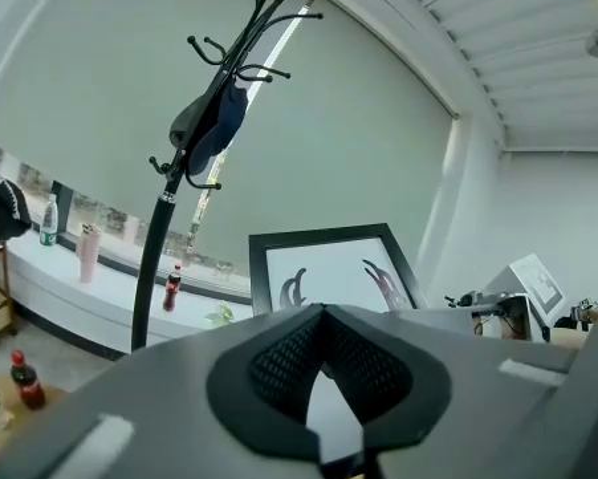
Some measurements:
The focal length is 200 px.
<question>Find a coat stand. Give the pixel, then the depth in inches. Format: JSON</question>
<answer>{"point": [183, 171], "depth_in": 19}</answer>
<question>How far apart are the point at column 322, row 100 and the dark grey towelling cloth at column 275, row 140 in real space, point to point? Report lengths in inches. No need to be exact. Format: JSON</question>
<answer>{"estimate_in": null}</answer>
